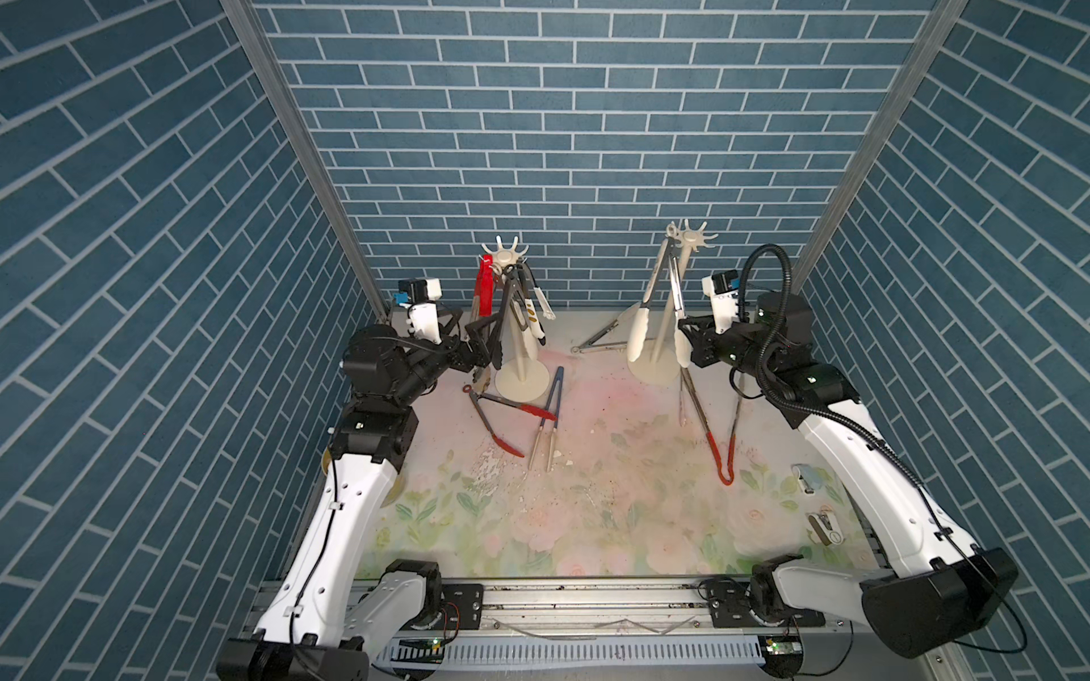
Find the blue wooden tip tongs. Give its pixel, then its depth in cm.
(560, 370), 108.1 cm
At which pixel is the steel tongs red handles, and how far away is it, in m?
(728, 479), 0.902 m
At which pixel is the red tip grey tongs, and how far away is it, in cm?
(538, 412), 99.9 cm
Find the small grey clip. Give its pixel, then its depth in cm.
(821, 529), 82.2 cm
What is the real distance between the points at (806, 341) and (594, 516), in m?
0.541
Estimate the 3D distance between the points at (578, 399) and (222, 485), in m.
0.696
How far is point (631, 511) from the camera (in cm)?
86.5
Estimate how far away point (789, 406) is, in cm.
51.6
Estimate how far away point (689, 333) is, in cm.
71.5
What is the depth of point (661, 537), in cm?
83.3
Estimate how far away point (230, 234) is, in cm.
70.5
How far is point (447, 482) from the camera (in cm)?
90.4
